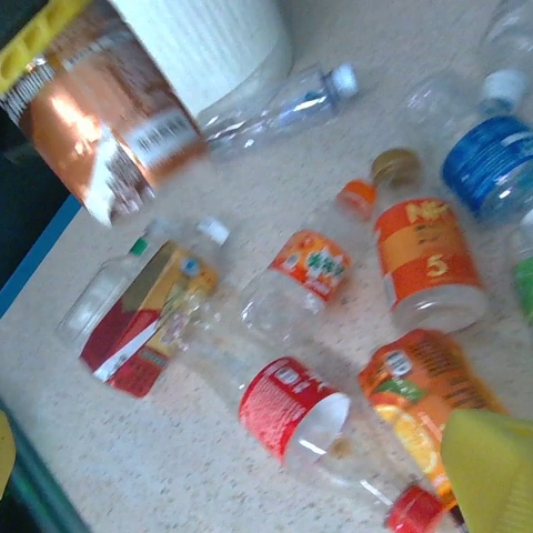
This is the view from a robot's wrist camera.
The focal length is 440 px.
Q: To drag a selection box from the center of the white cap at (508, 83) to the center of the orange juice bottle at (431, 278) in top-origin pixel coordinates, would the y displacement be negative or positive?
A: positive
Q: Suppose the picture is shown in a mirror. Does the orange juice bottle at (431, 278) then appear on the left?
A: yes
